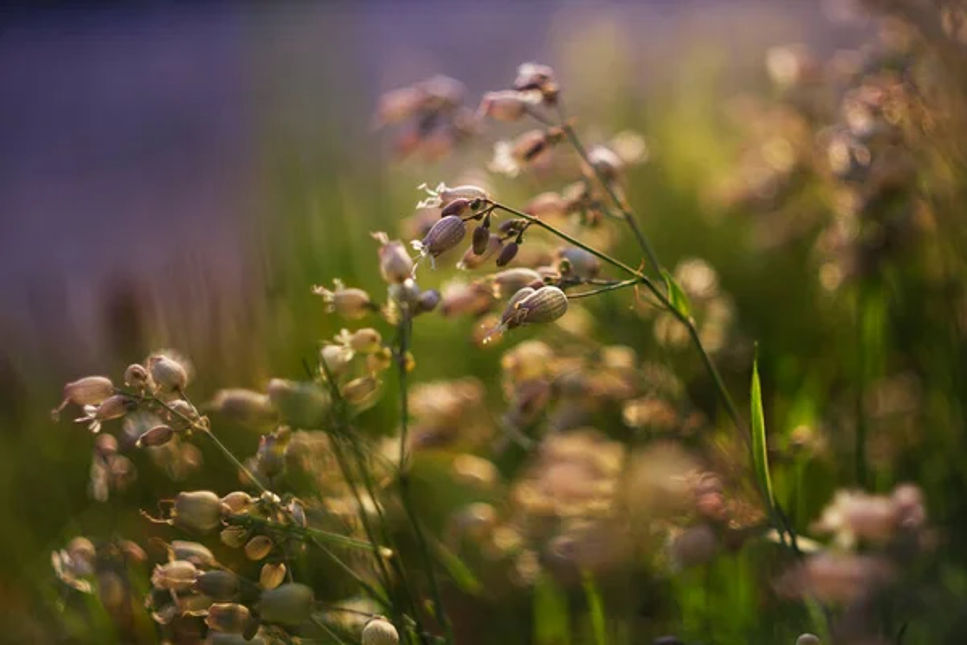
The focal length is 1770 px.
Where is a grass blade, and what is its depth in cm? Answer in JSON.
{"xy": [759, 439], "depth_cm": 43.7}
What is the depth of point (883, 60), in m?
0.592
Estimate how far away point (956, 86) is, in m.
0.566
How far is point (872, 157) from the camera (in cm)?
57.1
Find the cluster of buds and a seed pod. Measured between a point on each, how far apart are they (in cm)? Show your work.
Cluster of buds: at (427, 116), depth: about 56.2 cm
Seed pod: at (244, 407), depth: about 45.9 cm
Difference across the image: about 9.8 cm
Depth difference = 56.2 - 45.9 = 10.3 cm
Total distance = sqrt(difference across the image^2 + depth difference^2) = sqrt(9.8^2 + 10.3^2) = 14.2 cm
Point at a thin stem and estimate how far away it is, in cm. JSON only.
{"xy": [603, 289], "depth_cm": 42.3}
